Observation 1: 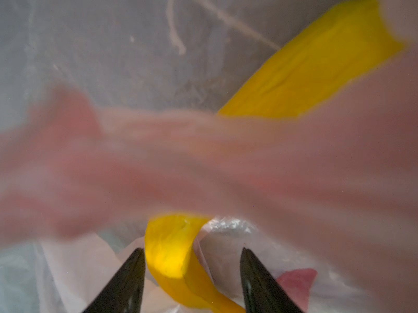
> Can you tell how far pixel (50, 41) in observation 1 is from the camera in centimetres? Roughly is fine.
9 cm
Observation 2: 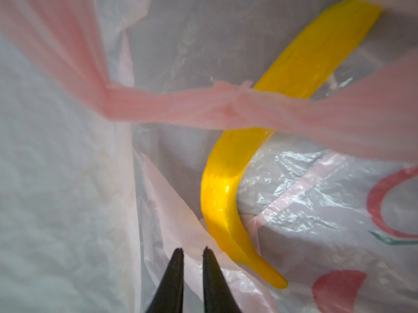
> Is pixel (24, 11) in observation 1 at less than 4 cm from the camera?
no
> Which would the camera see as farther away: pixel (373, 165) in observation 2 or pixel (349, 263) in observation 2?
pixel (349, 263) in observation 2
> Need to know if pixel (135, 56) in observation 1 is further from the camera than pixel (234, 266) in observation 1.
no
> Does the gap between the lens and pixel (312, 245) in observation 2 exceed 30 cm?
no
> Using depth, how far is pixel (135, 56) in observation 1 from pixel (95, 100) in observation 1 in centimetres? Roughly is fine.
4 cm
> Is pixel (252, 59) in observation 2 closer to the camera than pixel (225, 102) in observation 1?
no
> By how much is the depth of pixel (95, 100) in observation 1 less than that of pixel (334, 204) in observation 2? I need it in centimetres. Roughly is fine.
3 cm
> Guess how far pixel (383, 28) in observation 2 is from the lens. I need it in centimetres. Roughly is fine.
9 cm
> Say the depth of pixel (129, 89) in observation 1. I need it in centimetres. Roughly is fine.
9 cm
